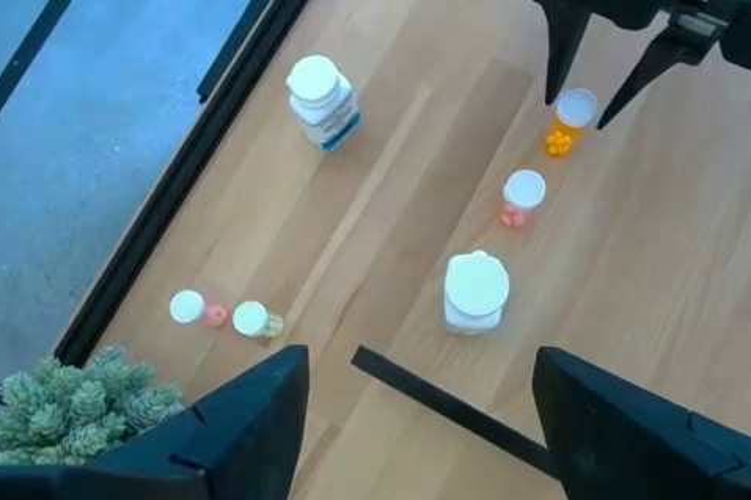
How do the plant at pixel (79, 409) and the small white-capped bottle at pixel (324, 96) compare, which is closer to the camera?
The plant

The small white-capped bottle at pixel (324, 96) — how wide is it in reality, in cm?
5.1 centimetres

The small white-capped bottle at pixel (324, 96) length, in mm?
83 millimetres

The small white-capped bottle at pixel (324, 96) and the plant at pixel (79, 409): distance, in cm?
29.0 centimetres

